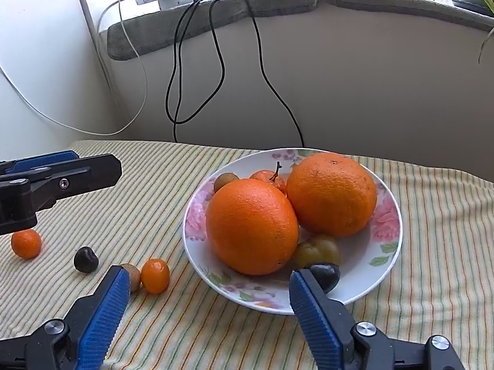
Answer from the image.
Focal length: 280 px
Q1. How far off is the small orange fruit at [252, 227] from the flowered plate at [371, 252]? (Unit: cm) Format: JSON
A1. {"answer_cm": 9.5}

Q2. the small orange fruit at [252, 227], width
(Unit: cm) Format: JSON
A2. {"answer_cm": 6.2}

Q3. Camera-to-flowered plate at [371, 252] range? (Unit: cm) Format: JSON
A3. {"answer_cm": 17.9}

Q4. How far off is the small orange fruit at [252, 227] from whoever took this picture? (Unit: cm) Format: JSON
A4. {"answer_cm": 17.4}

